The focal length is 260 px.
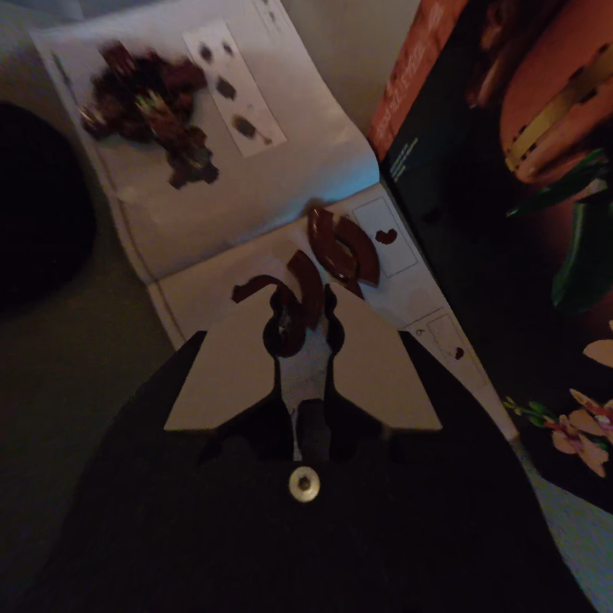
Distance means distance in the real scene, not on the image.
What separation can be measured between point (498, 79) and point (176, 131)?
180 mm

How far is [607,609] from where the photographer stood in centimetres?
16.0

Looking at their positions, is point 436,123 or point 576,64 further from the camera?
point 436,123

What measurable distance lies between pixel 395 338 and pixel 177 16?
0.280 m

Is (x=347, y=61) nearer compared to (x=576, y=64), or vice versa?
(x=576, y=64)

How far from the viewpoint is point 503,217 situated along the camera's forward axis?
11.9cm

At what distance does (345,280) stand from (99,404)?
17.0cm

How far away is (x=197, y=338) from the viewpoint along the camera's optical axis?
91 mm

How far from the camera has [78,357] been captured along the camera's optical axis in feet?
0.513

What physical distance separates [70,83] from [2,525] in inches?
10.91

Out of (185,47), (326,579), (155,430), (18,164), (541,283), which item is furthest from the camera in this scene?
(185,47)

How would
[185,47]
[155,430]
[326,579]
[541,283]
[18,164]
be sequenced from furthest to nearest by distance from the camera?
[185,47] > [18,164] > [541,283] > [155,430] > [326,579]

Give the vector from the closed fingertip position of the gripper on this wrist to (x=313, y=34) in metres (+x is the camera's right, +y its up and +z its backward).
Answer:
(0.007, 0.203, -0.058)

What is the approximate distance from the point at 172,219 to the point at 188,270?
0.037 meters

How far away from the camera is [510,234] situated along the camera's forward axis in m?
0.119

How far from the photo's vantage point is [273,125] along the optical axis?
18.7 cm

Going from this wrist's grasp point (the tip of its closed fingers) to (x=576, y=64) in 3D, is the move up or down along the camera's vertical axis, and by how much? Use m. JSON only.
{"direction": "up", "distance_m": 0.063}

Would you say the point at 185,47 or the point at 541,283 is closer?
the point at 541,283

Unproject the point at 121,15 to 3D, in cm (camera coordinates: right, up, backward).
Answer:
(-13.5, 21.3, -18.8)

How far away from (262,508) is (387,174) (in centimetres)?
20.2

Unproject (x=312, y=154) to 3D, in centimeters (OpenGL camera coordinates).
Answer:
(0.4, 10.9, -18.5)

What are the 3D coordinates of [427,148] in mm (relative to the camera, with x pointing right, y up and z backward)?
(67, 87, -142)

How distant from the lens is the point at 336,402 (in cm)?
7.0

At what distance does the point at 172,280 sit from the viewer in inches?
6.57

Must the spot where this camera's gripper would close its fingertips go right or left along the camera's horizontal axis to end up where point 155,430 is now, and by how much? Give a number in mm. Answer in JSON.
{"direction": "left", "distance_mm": 35}

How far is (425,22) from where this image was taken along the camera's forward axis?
0.116 metres

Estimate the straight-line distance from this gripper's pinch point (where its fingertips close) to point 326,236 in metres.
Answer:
0.051
